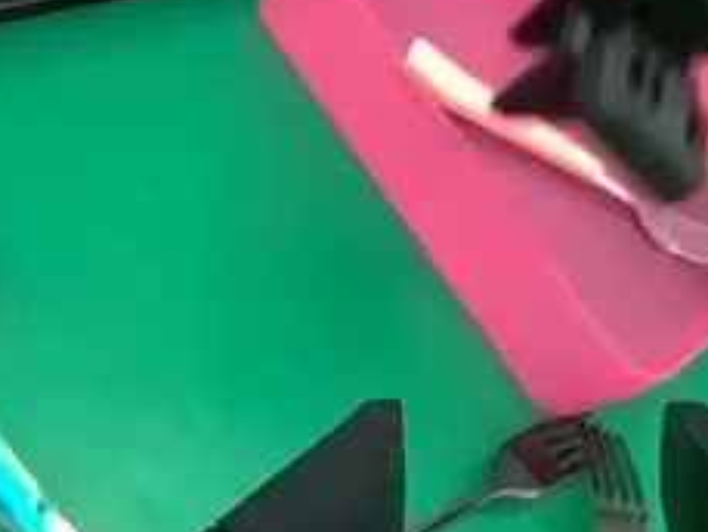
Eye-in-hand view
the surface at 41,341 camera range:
35.7 centimetres
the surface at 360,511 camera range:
7.8 centimetres
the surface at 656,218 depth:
49.6 centimetres
